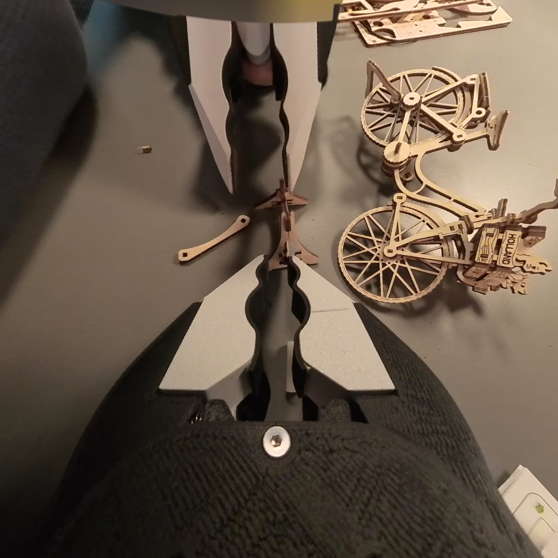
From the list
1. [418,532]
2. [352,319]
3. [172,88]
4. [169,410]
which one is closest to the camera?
[418,532]

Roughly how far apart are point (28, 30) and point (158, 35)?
153 millimetres

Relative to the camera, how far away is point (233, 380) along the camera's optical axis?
0.221 feet

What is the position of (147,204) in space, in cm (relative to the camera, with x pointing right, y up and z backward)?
(-10.0, 5.7, -17.8)

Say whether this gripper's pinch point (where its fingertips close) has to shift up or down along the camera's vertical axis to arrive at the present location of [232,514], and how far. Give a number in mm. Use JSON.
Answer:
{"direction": "down", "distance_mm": 54}

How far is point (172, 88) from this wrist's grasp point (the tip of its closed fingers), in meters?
0.206

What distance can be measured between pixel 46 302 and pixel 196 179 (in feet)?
0.431

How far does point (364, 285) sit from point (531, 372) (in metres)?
0.107

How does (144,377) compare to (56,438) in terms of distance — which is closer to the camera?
(144,377)

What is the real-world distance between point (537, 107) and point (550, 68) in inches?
2.52

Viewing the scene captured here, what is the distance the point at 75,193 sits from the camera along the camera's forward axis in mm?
180

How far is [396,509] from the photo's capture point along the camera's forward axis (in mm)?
41

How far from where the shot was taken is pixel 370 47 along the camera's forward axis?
0.795 ft

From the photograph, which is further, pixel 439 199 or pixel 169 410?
pixel 439 199

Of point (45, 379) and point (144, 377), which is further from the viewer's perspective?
point (45, 379)

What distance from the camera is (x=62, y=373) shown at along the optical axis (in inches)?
5.41

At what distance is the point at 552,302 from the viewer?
0.501ft

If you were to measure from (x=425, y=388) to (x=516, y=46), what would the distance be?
1.262 feet

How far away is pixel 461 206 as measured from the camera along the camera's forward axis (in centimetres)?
17.9

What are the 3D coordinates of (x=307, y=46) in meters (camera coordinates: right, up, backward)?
(0.016, 0.133, -0.133)

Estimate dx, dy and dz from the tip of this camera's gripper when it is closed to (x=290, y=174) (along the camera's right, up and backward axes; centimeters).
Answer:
(0.8, 5.7, -0.5)

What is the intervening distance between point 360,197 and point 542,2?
0.365m

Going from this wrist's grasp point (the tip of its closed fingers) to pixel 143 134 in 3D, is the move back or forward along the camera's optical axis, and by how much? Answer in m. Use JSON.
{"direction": "forward", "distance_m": 0.048}

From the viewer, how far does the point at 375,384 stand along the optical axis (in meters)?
0.065

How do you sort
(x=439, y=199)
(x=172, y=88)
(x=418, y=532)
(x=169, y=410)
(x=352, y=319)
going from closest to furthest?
(x=418, y=532), (x=169, y=410), (x=352, y=319), (x=439, y=199), (x=172, y=88)

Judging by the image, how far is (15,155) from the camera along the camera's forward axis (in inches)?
5.84

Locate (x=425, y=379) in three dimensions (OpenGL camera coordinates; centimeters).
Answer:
(4.2, -2.8, -6.6)
